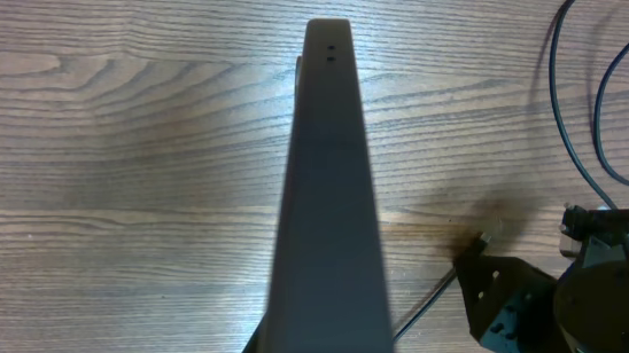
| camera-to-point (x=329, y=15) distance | 30.8 centimeters |
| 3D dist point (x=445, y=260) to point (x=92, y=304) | 33.0 centimeters |
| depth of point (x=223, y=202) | 32.0 centimeters |
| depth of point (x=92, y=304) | 31.7 centimeters |
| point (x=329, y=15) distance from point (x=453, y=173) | 18.1 centimeters |
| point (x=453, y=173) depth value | 35.3 centimeters |
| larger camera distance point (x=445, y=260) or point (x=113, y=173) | point (x=445, y=260) |
